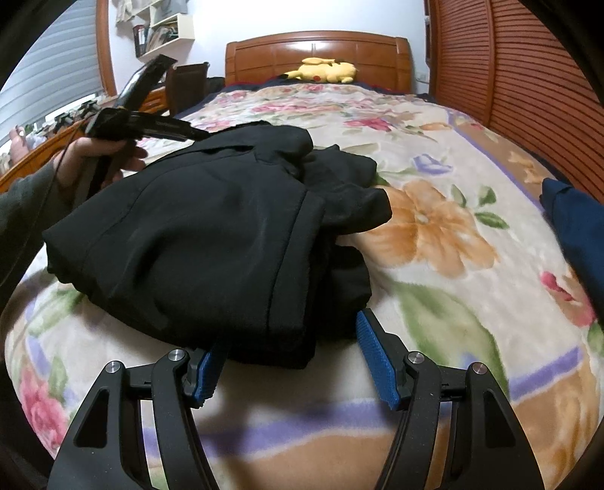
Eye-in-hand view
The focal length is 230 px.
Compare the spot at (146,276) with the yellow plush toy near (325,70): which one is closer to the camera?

The spot at (146,276) is the nearer one.

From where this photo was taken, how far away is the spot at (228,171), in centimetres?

Around 13.6 centimetres.

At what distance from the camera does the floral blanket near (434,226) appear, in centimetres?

Somewhere near 19.7 centimetres.

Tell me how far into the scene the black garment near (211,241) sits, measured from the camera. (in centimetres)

Close to 10.0 centimetres.

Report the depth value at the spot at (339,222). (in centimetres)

Approximately 12.4 centimetres.

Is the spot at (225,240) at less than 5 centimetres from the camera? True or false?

false

